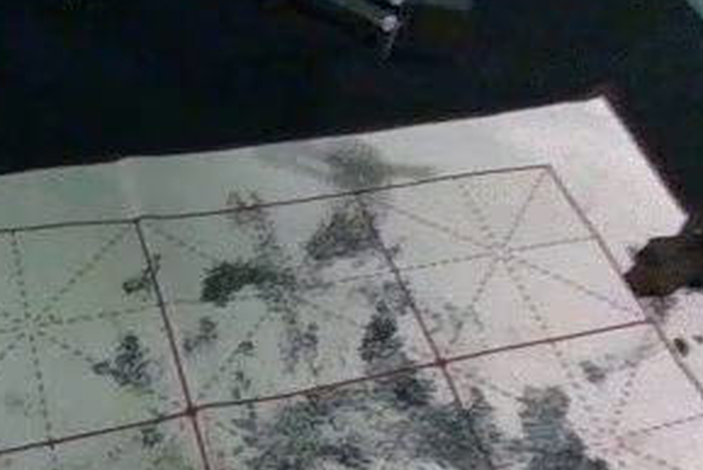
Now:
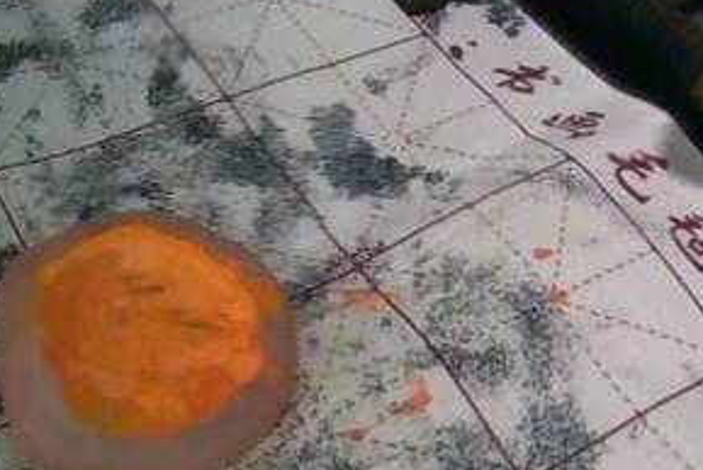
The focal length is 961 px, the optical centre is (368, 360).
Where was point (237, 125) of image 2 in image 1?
[447, 395]
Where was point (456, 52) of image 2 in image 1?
[681, 346]
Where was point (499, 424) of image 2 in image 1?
out of view
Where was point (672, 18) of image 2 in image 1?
out of view
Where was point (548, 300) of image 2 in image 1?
out of view
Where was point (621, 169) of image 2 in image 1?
out of view
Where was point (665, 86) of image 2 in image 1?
out of view
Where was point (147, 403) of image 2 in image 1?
out of view
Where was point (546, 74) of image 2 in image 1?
out of view
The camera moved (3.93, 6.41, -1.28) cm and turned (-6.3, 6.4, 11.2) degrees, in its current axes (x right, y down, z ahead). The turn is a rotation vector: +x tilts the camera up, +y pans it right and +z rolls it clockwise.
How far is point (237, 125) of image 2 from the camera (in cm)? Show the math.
Match in image 1: (447, 395)
Lens distortion: small
Corrected for the turn = (447, 395) rotated by (6.3, -6.4, -11.2) degrees = (335, 284)
Shift in y = 284 - 125 = 159 px
Pixels from centre = 284 - 360 = -76 px
Depth = (focal length * move down - pixels from centre * move ahead) / shift = (961 * 6.41 - (-76) * (-1.28)) / 159 = (6160.01 - 97.28) / 159 = 6062.73 / 159 = 38.1 cm
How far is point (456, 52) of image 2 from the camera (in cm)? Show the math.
Match in image 1: (681, 346)
Lens distortion: small
Corrected for the turn = (681, 346) rotated by (6.3, -6.4, -11.2) degrees = (551, 193)
Shift in y = 193 - 52 = 141 px
Pixels from centre = 193 - 360 = -167 px
Depth = (focal length * move down - pixels from centre * move ahead) / shift = (961 * 6.41 - (-167) * (-1.28)) / 141 = (6160.01 - 213.76) / 141 = 5946.25 / 141 = 42.2 cm
